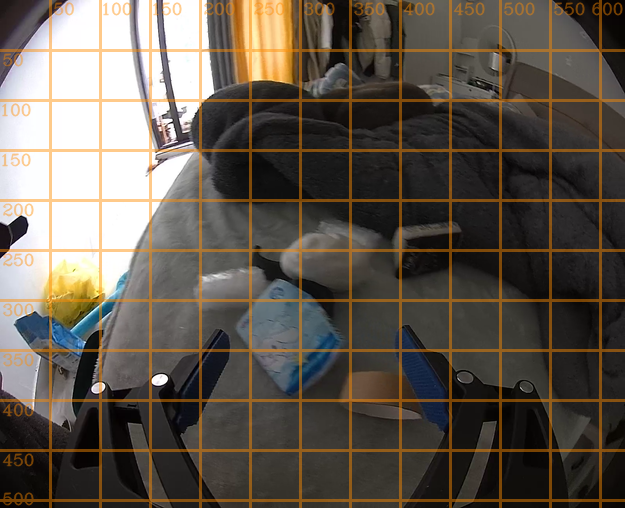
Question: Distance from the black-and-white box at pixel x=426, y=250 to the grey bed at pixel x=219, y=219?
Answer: 0.25 m

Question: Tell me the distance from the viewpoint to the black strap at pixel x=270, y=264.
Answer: 0.23 m

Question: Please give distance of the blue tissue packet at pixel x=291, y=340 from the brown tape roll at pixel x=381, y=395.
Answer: 0.07 m

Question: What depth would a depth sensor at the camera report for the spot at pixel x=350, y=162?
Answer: 0.25 m

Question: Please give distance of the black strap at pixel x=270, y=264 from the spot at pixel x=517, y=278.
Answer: 0.29 m

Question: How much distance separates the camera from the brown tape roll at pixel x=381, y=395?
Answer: 0.12 m

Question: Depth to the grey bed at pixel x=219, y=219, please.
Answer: 0.30 m

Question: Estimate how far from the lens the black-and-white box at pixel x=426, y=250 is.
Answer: 0.22 m

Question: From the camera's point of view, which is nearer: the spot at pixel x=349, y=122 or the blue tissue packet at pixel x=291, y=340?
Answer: the blue tissue packet at pixel x=291, y=340

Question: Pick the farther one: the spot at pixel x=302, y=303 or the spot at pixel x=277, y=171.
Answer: the spot at pixel x=277, y=171

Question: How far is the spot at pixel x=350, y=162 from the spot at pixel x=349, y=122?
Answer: 0.16 m

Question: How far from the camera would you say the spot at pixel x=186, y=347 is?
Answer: 0.17 m

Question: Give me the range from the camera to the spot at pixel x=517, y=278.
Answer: 0.21 m

